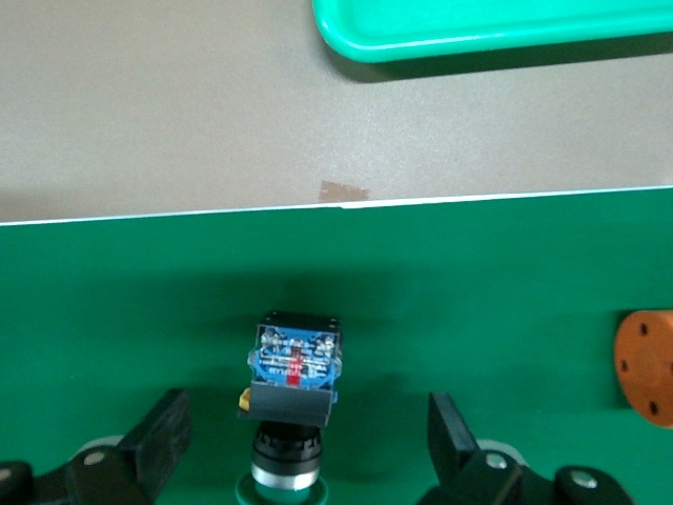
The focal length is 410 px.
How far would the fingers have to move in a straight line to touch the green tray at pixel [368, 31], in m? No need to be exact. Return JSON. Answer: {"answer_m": 0.20}
